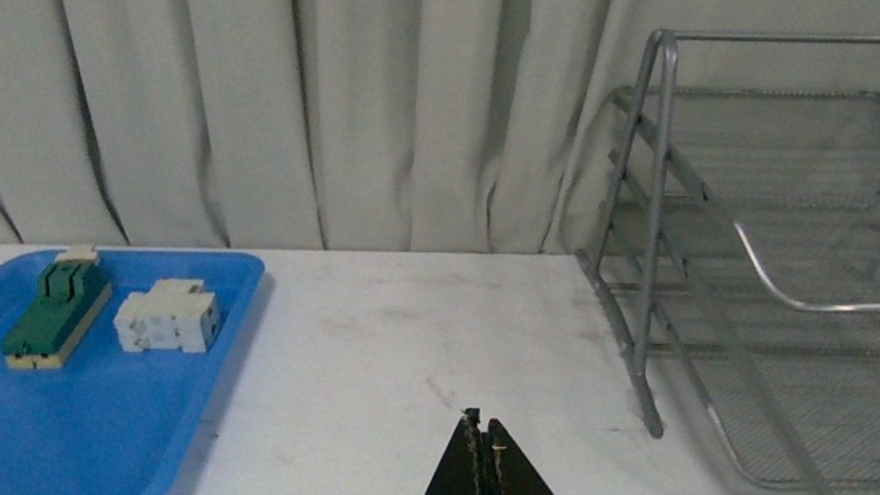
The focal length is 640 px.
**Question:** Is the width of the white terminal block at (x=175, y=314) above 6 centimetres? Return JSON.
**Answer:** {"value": true}

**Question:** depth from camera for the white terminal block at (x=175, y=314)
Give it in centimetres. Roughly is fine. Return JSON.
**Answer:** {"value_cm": 54}

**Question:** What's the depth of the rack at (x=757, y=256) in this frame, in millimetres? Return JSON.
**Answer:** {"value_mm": 347}

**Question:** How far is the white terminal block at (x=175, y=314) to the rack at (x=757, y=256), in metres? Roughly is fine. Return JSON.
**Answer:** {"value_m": 0.43}

